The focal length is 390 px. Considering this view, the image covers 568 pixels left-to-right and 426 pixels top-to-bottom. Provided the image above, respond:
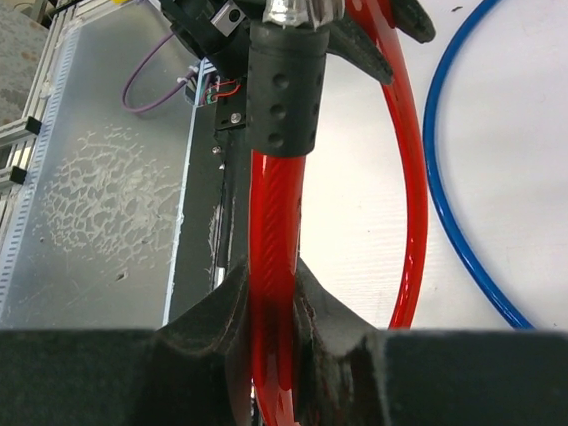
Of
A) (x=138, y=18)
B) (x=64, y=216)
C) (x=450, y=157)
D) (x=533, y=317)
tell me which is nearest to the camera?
(x=533, y=317)

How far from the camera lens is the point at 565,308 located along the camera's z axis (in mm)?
306

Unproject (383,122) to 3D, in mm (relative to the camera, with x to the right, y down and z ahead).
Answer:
(108, -99, 431)

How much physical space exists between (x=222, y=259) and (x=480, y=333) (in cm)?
43.4

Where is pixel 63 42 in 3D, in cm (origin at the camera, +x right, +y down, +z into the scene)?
(-47.4, -36.7, 82.5)

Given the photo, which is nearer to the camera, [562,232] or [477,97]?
[562,232]

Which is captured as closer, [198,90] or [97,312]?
[97,312]

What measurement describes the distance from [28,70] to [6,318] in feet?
6.512

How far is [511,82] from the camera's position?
385 mm

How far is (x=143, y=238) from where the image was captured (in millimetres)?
522

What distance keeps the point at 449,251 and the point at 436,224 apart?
29 millimetres

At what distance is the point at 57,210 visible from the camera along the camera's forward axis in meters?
0.630

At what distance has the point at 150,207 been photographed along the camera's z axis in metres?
0.536

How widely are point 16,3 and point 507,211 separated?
322.1cm

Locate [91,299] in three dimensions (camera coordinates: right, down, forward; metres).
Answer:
(-0.264, 0.119, 0.526)

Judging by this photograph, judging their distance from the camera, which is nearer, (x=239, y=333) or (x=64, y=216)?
(x=239, y=333)

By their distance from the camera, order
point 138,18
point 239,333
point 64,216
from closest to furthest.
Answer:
point 239,333 → point 64,216 → point 138,18

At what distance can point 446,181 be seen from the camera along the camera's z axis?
1.245 ft

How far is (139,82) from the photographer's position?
2.138ft

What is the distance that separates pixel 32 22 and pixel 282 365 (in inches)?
105.61

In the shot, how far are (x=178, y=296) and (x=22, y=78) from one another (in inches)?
85.66

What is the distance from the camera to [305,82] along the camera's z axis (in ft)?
0.277

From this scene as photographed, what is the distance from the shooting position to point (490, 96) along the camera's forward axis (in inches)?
15.33
